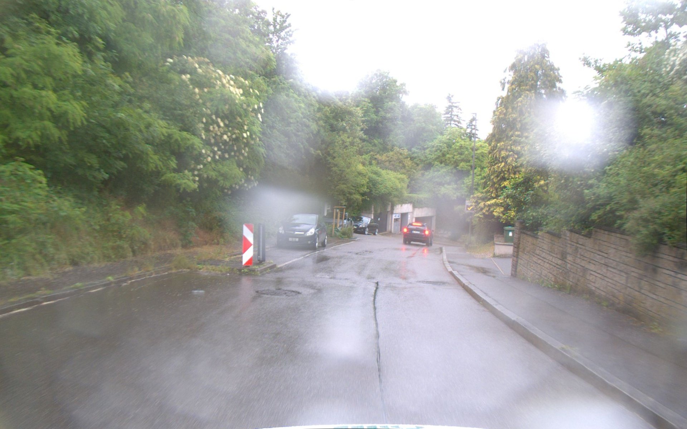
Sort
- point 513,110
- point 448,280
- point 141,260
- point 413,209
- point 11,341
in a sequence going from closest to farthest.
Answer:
1. point 11,341
2. point 141,260
3. point 448,280
4. point 513,110
5. point 413,209

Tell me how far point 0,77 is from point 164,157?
4.98m

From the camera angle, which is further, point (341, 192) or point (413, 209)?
point (413, 209)

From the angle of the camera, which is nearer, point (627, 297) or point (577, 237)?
point (627, 297)

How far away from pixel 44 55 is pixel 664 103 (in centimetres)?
1152

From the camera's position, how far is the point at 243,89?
20.2 meters

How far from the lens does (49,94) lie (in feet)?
45.0

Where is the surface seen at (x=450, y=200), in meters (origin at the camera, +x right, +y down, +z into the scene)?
(12.86, -1.28, 73.49)

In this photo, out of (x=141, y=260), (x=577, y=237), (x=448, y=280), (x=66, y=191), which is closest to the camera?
(x=577, y=237)

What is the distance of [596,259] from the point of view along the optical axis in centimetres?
1046

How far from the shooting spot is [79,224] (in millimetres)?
11786

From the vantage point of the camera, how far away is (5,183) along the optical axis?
1149 cm

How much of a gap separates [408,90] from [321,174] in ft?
140

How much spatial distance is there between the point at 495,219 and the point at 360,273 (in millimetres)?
18960

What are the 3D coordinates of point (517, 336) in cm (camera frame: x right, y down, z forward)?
(230, 163, 787)

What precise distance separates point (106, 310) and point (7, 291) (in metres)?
5.01

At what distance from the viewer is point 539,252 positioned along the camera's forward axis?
1389 cm

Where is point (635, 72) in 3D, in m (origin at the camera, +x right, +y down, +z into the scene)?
(5.71, -2.64, 11.50)

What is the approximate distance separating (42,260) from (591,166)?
34.0 ft

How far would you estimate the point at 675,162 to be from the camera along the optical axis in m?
8.94

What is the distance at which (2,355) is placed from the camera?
33.6ft

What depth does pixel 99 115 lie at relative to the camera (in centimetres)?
1320

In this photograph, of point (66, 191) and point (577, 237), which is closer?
point (577, 237)
